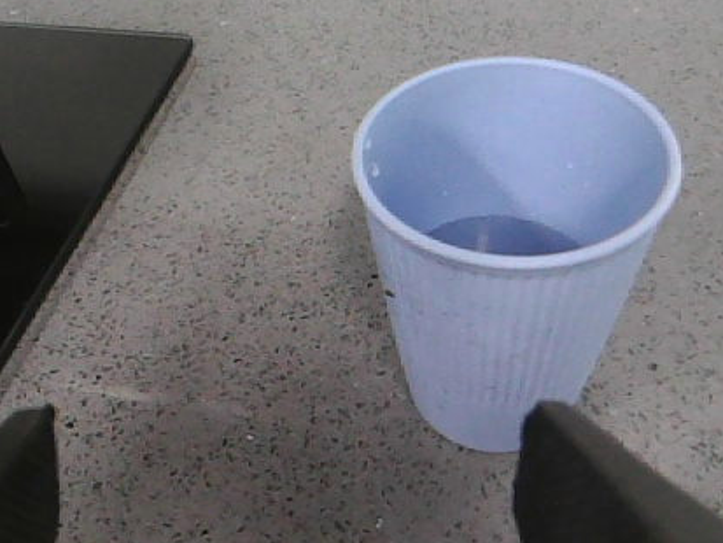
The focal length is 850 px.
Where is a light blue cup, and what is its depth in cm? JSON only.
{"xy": [534, 163], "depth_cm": 26.2}
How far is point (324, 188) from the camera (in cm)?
37.8
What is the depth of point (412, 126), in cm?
25.0
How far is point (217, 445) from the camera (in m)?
0.294
